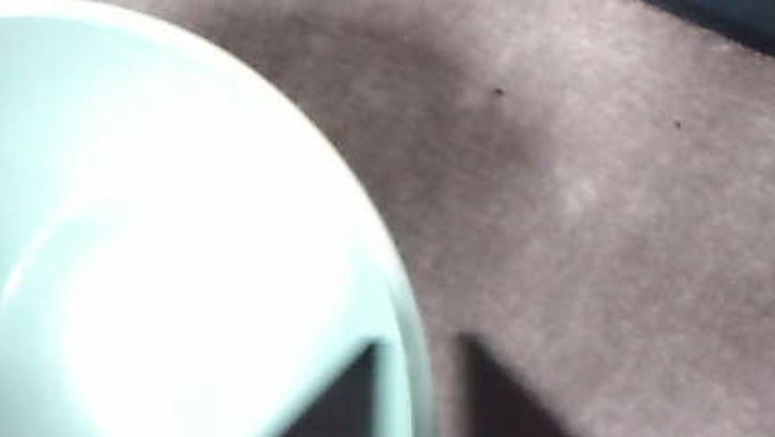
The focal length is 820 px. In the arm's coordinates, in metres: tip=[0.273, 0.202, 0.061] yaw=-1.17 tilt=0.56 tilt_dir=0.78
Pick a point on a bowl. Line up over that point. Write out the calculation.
Bowl: pixel (40, 279)
Where the gripper would land: (425, 362)
Offset right in the image ~ -0.083 m
Offset up in the image ~ 0.012 m
Image right, in the arm's axes = (cos(yaw), sin(yaw)) = (cos(-1.17), sin(-1.17)) = (0.390, -0.921)
Image up, in the arm's axes = (-sin(yaw), cos(yaw)) = (0.921, 0.390)
Move = offset right * image right + offset up * image up = -0.083 * (0.390, -0.921) + 0.012 * (0.921, 0.390) = (-0.021, 0.081) m
Target = tip + move = (0.273, 0.202) + (-0.021, 0.081) = (0.252, 0.283) m
Length of the move = sqrt((-0.021)**2 + 0.081**2) = 0.084 m
Lined up already (within 0.02 m)? 0.084 >= 0.02, so no
